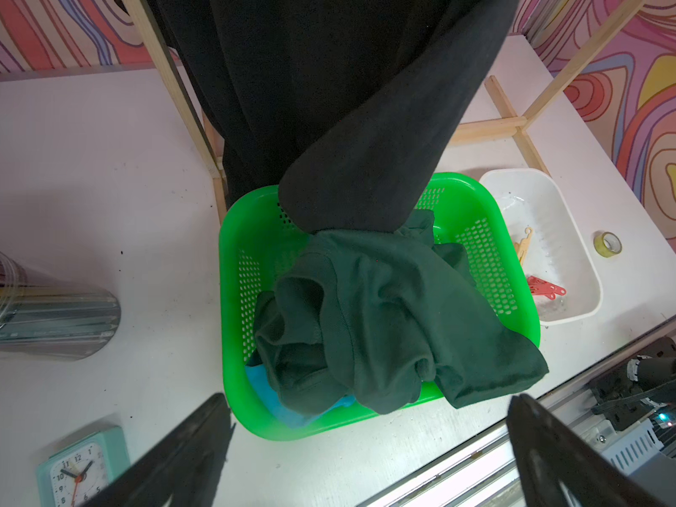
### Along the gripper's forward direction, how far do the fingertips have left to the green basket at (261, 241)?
29 cm.

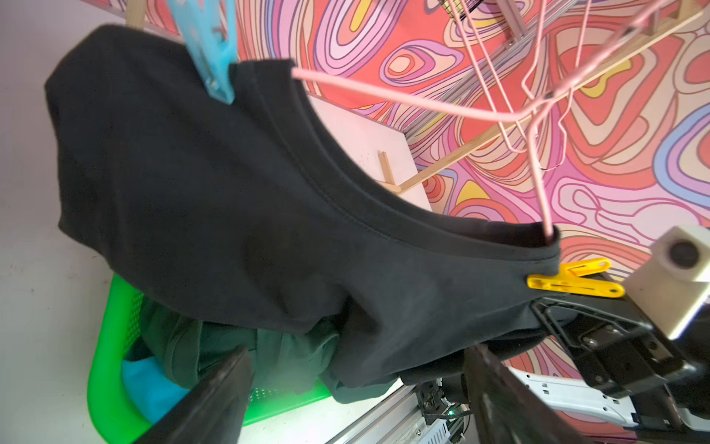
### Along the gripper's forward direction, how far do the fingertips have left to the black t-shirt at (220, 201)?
7 cm.

